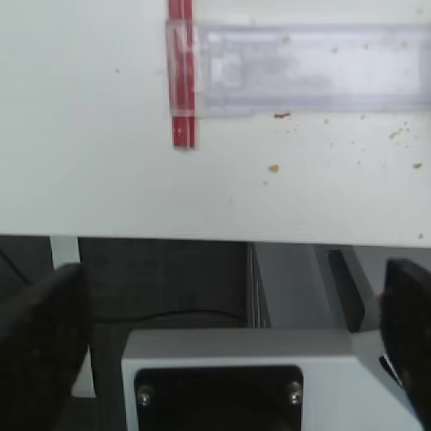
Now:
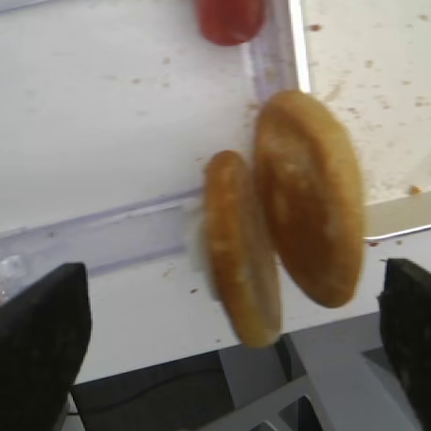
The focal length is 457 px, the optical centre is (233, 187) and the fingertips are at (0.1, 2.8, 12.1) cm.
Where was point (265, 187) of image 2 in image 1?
out of view
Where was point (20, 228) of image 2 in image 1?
[248, 19]
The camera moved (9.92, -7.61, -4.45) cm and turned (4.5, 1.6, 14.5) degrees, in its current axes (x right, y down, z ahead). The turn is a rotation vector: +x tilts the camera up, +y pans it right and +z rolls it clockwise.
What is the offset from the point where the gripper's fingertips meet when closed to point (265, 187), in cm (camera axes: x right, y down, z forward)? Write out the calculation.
Same point in image 1: out of view, so can't triangulate
Estimated depth ≈ 21.1 cm
Right of the camera = (x - centre x) · depth / focal length = (265 - 233) · 21.1 / 457 = 1.5 cm
Down from the camera = (y - centre y) · depth / focal length = (187 - 187) · 21.1 / 457 = 0.0 cm
From the fingertips = (right, down, depth) - fingertips = (1.5, 0.0, 21.1) - (0.1, 2.8, 12.1) = (1.4, -2.8, 9.0) cm
Is that point where the fingertips would close? no
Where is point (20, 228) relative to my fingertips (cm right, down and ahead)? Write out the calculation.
Same point in image 1: (248, 19)
Lens distortion: small
With the camera's turn undone = (248, 19) rotated by (-4.5, -1.6, -14.5) degrees = (198, 61)
Parallax in x = 198 - 20 = 178 px
Pixels from centre = 198 - 233 = -35 px
Depth = (focal length · move right - pixels from centre · move ahead) / parallax = (457 · 9.92 - (-35) · (-4.45)) / 178 = (4533.44 - 155.75) / 178 = 4377.69 / 178 = 24.6 cm
Right of the camera = (x - centre x) · depth / focal length = (20 - 233) · 24.6 / 457 = -11.5 cm
Down from the camera = (y - centre y) · depth / focal length = (228 - 187) · 24.6 / 457 = 2.2 cm
From the fingertips = (right, down, depth) - fingertips = (-11.5, 2.2, 24.6) - (0.1, 2.8, 12.1) = (-11.6, -0.6, 12.5) cm
Is that point where the fingertips would close? no
